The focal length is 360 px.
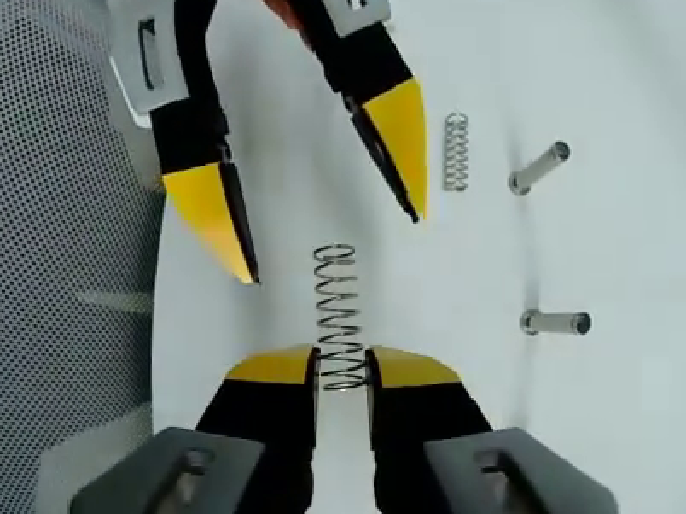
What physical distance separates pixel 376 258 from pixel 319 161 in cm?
7.4

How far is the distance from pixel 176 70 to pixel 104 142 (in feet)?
0.502

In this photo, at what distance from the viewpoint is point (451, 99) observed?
24.5 centimetres

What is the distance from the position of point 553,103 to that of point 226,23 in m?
0.295

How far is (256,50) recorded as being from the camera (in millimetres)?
251

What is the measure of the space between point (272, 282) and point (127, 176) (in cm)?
13.1

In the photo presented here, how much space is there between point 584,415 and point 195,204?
274mm

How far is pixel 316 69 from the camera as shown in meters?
0.247

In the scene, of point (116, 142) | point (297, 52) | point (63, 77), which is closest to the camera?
point (63, 77)

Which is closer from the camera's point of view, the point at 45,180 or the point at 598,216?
the point at 45,180

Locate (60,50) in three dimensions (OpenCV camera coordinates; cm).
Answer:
(-17.8, -12.2, 14.7)

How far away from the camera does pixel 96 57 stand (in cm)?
17.4

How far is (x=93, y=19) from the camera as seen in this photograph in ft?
0.525

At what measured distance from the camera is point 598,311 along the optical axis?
0.708 ft

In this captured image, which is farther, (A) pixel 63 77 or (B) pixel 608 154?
(B) pixel 608 154

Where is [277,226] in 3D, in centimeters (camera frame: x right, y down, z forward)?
(-4.1, -1.9, 22.3)

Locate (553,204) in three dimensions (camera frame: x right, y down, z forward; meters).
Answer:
(0.154, -0.034, 0.231)

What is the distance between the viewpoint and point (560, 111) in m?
0.248

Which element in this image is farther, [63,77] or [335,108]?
[335,108]

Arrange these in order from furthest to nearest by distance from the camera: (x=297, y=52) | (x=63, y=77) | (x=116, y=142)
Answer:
(x=297, y=52) → (x=116, y=142) → (x=63, y=77)

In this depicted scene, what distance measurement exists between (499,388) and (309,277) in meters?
0.140

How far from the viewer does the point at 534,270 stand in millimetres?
221

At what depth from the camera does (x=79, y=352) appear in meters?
0.188
